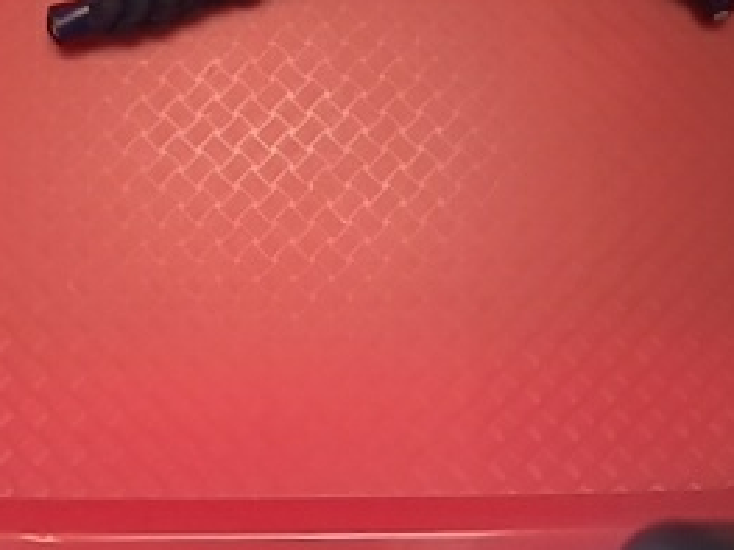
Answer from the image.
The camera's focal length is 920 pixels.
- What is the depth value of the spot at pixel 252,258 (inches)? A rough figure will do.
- The spot at pixel 252,258 sits about 11 in away.
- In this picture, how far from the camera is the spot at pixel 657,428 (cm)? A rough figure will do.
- The camera is 30 cm from the spot at pixel 657,428.
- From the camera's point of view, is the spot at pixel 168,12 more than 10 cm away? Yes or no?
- yes
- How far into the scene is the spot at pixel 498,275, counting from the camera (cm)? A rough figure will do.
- It's 29 cm away.
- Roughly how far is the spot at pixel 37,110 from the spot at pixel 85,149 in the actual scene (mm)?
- Looks like 20 mm.
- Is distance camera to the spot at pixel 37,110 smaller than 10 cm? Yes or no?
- no
